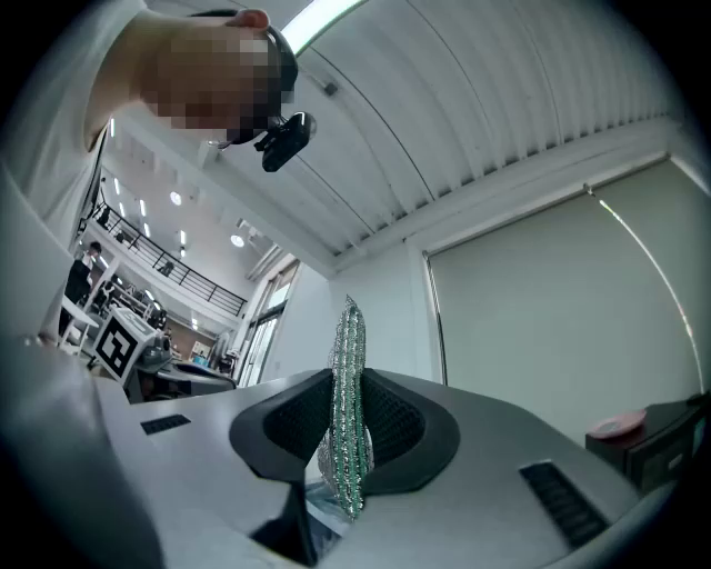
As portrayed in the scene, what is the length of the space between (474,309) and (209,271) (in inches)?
263.62

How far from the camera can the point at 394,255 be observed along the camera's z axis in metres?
1.717

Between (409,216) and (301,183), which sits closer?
(301,183)

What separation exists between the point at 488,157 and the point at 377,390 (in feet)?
6.305

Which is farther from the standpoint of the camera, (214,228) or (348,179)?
(214,228)

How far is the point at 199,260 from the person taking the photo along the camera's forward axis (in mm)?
4316

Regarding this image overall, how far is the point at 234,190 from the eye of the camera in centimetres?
126.1

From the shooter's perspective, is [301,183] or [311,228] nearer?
[301,183]

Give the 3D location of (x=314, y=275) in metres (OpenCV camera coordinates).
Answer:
(-0.645, -0.157, 2.750)

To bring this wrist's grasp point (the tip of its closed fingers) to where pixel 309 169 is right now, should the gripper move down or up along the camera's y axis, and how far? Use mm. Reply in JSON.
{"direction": "up", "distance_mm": 1063}

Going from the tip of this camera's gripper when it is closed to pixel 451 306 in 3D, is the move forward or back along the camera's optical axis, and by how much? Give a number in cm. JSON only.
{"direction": "forward", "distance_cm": 112.0}

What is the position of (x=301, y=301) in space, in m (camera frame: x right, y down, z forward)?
(-0.819, 0.271, 2.570)

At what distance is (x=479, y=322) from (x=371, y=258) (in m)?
1.281

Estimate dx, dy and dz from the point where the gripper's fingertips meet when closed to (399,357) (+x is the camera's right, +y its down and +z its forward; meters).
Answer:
(0.330, 0.463, 1.011)

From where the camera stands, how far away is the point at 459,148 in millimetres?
1040

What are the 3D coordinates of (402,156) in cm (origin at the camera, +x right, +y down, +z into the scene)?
(40.4, -106.1, 116.5)

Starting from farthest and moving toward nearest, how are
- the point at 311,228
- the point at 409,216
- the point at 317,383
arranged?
the point at 311,228 > the point at 409,216 > the point at 317,383

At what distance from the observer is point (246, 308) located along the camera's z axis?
17.388ft

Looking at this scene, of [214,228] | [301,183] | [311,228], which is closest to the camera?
[301,183]

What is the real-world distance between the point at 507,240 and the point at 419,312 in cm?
100.6

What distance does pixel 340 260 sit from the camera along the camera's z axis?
214.2 cm

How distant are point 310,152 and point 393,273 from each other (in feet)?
4.267

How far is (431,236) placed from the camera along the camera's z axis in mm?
1515

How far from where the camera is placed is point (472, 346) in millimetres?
981

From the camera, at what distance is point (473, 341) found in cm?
98.8

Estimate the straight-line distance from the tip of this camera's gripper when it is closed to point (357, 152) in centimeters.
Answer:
154.3

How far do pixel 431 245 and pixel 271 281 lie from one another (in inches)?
213.87
